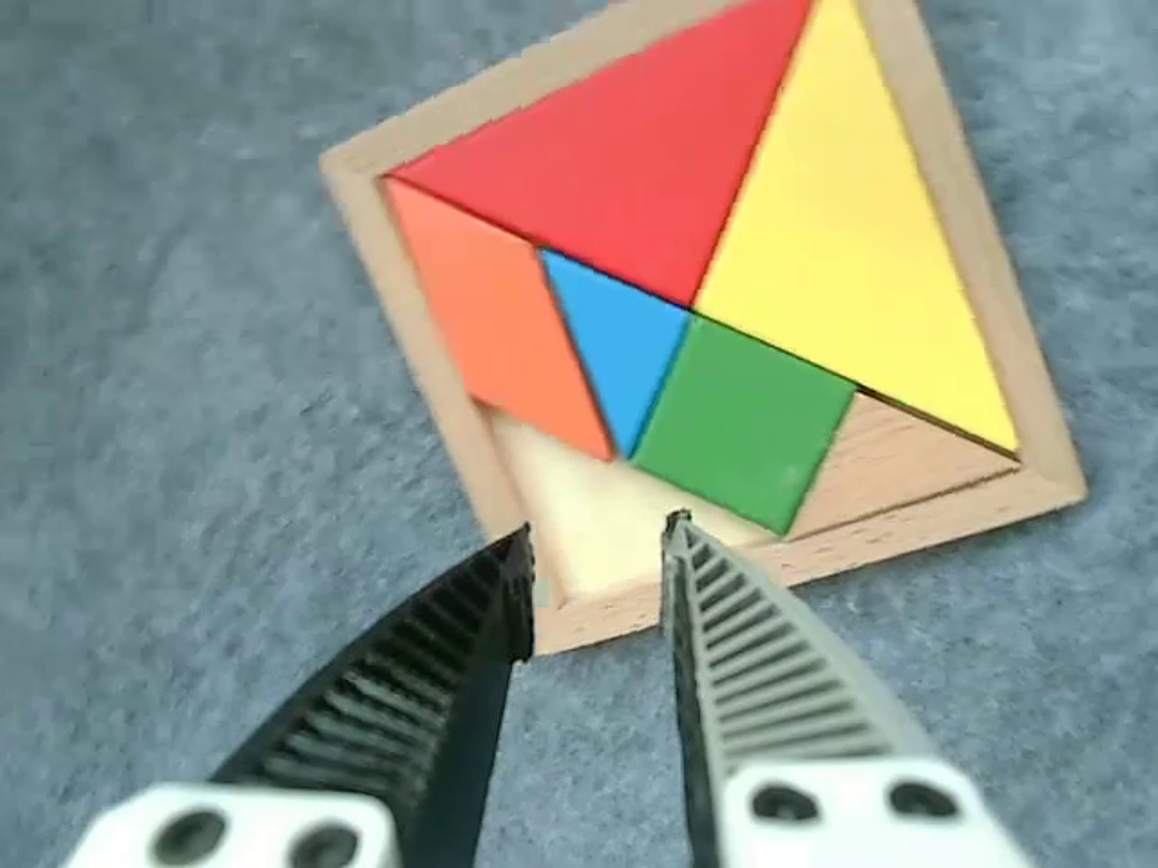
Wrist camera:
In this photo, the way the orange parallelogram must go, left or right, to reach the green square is right.
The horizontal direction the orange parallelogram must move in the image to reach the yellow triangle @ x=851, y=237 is right.
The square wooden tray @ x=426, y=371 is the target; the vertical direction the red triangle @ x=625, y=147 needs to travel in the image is down.
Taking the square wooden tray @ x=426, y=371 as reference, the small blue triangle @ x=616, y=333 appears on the right side in the photo.
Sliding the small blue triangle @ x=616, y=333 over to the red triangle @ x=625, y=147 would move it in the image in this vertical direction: up.
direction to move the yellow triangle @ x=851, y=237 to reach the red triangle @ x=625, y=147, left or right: left
